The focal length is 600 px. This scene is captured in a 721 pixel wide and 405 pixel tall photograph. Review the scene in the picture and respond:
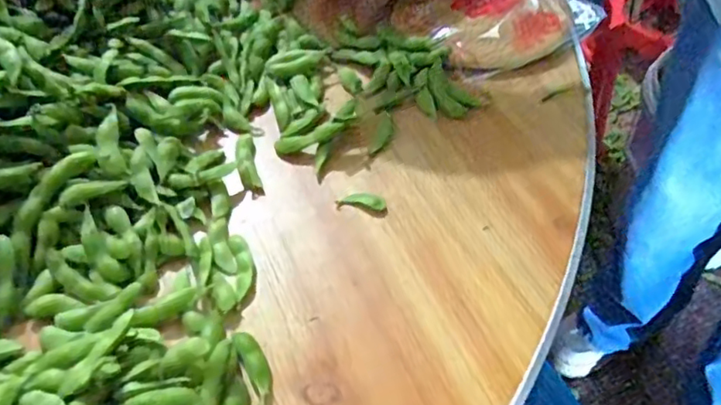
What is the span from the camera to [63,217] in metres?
0.365

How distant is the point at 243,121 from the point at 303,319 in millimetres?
172

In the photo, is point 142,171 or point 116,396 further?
point 142,171

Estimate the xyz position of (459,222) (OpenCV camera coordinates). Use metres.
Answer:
(0.064, 0.013, 0.387)

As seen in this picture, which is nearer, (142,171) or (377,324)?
(377,324)

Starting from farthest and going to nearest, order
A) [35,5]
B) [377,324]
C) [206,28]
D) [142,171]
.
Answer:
[206,28]
[35,5]
[142,171]
[377,324]

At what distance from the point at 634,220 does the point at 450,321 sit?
0.560m

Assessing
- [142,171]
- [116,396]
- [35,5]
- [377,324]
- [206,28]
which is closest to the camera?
[116,396]

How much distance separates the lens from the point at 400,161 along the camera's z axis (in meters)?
0.420

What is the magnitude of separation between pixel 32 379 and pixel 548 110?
0.376 meters

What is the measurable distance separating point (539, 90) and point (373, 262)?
204 mm

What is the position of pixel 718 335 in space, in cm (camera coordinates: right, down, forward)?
(51.0, 19.0, 85.8)

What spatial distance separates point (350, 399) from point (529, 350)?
0.100m

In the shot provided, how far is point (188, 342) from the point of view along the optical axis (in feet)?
1.014

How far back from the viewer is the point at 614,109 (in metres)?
1.505

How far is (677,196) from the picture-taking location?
718 millimetres

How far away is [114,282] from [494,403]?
0.738 ft

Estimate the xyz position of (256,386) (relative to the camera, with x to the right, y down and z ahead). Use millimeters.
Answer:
(-54, 96, 314)

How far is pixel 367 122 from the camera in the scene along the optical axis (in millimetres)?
439

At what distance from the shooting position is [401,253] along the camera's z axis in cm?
37.2

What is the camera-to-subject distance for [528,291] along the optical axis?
1.155 ft

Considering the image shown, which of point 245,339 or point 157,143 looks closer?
point 245,339

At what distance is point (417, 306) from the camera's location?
1.141 feet
